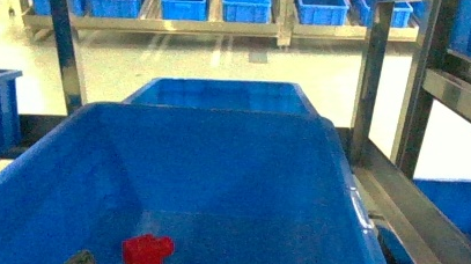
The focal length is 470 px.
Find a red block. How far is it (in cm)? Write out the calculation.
Location: (147, 253)
Edge pixels: (123, 260), (174, 243)
Size in pixels = √((174 − 123)² + (260 − 243)²) = 54 px
True size ≈ 6.6 cm
Distance = focal length × true size / size in pixels = 470 × 6.6 / 54 = 57.4 cm
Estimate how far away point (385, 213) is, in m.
0.839
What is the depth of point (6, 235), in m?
0.410
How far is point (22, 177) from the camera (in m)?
0.438
